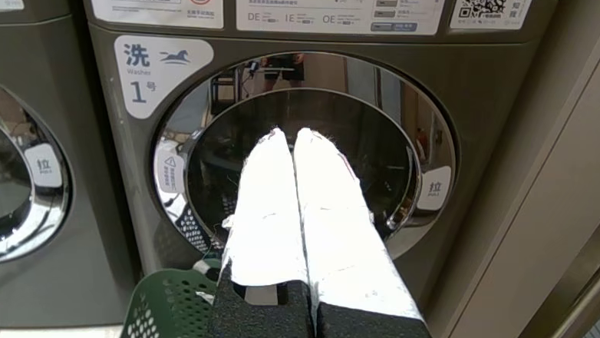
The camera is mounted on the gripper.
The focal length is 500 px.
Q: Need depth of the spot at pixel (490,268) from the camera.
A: ~42.4 in
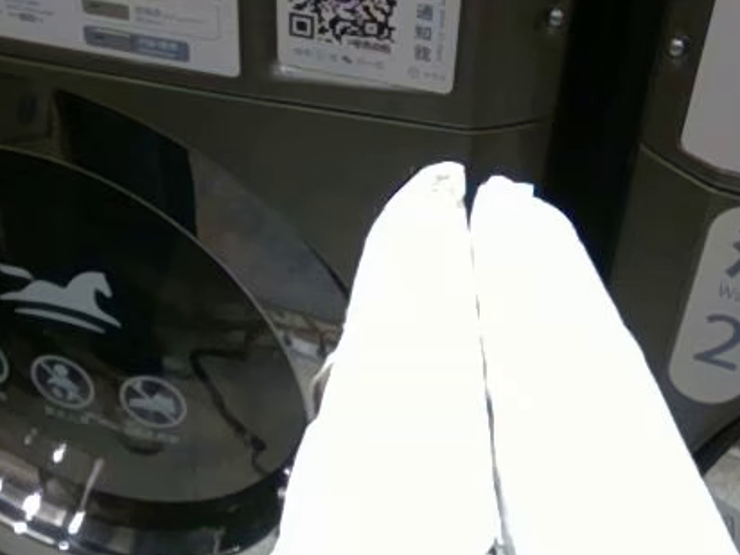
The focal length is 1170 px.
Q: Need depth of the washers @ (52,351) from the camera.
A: ~35.6 in
